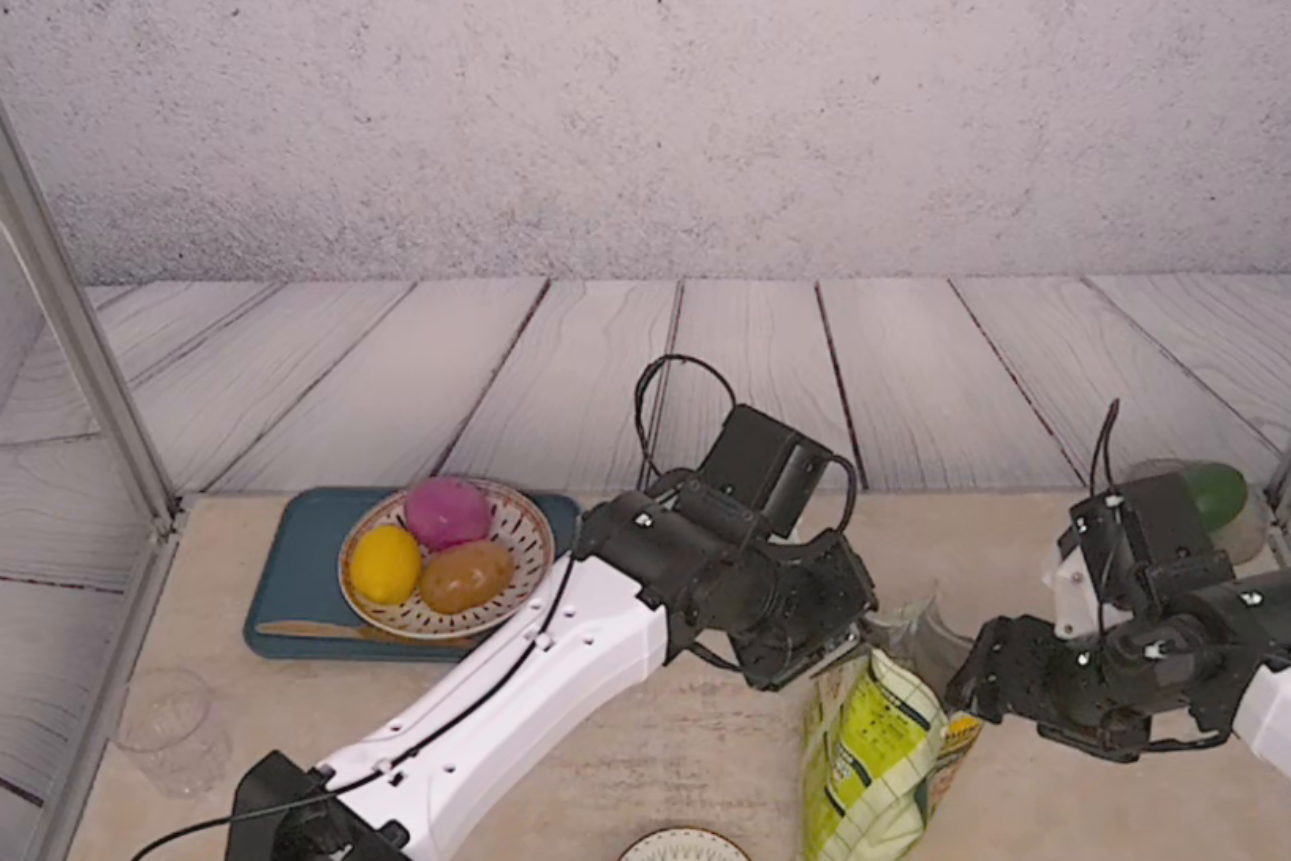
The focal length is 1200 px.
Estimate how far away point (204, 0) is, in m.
0.896
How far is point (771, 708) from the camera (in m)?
1.065
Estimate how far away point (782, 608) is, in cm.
71.3
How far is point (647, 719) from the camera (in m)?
1.068
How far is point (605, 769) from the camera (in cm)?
103.0
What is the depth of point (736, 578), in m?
0.636
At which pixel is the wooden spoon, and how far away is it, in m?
(274, 625), 1.129 m
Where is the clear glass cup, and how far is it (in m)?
(163, 708), 1.031 m
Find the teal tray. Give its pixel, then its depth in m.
(298, 578), 1.160 m
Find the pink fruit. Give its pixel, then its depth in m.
(445, 512), 1.131 m
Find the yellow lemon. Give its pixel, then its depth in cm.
(385, 562), 111.2 cm
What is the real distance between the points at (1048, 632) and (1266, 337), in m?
0.571
